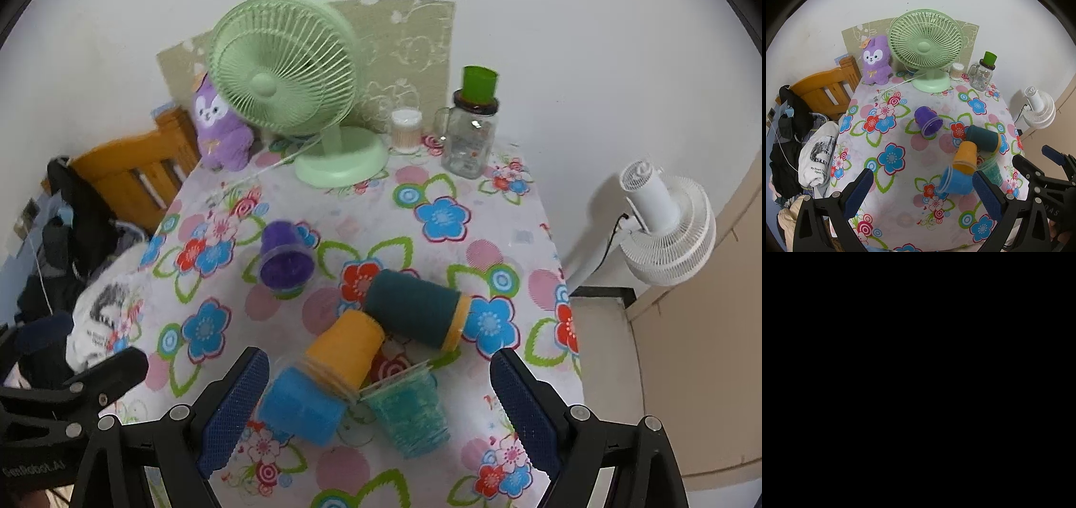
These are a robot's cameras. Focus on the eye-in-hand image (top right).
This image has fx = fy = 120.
Seen from the camera, of the purple cup at (928, 123) and the cotton swab jar at (957, 71) the further one is the cotton swab jar.
Seen from the camera, of the purple plush toy at (876, 60) and the orange cup at (966, 157) the further one is the purple plush toy.
Seen from the camera, of the dark teal cup at (982, 138) and the green desk fan at (926, 48) the further one is the dark teal cup.
Seen from the camera, of the blue cup at (955, 181) and the surface at (864, 57) the further one is the surface at (864, 57).
Seen from the camera, of the surface at (850, 196) and the surface at (991, 140) the further one is the surface at (991, 140).
Seen from the camera, of the surface at (842, 102) and the surface at (849, 45) the further one is the surface at (842, 102).
The surface at (832, 128) is at a depth of 54 centimetres.
